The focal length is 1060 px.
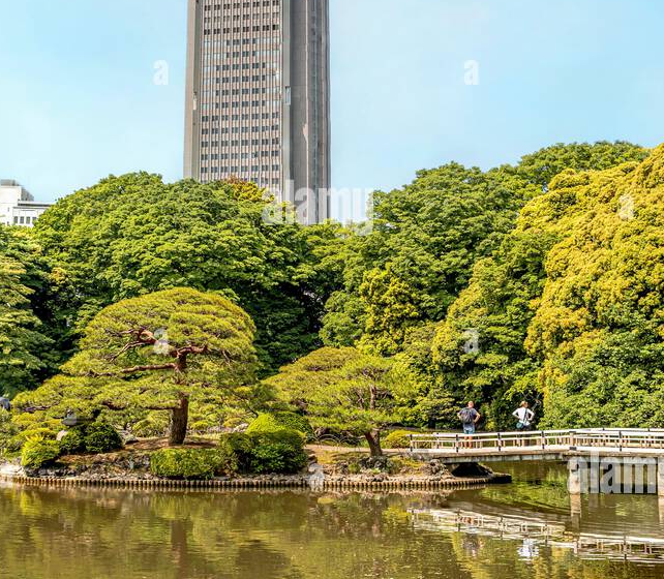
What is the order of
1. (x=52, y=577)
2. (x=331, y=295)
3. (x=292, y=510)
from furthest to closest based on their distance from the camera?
1. (x=331, y=295)
2. (x=292, y=510)
3. (x=52, y=577)

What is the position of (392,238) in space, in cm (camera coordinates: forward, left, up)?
(3990, -227, 193)

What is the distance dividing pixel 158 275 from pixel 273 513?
17.0 m

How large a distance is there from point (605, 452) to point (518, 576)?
10.3m

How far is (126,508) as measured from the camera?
26.2m

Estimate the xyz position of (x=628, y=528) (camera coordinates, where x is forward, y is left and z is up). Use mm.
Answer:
(23768, -6562, -5299)

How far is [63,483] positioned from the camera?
29956 millimetres

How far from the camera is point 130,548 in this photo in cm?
2074

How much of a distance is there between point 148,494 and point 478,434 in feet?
31.5

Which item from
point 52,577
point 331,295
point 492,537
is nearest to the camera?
point 52,577

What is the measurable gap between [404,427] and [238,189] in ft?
125

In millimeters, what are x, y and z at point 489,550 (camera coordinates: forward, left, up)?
(20662, -3038, -5031)

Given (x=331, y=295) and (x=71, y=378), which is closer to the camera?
(x=71, y=378)

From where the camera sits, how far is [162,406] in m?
31.0

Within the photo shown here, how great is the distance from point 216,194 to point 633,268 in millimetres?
20384

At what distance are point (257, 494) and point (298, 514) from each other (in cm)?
362

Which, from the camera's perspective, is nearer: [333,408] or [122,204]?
[333,408]

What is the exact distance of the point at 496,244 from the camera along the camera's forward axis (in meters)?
37.9

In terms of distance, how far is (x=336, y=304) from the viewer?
42983mm

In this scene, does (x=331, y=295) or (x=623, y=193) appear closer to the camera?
(x=623, y=193)

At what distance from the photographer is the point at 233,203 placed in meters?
45.1

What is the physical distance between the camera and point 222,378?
101 ft

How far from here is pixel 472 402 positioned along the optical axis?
34225 millimetres
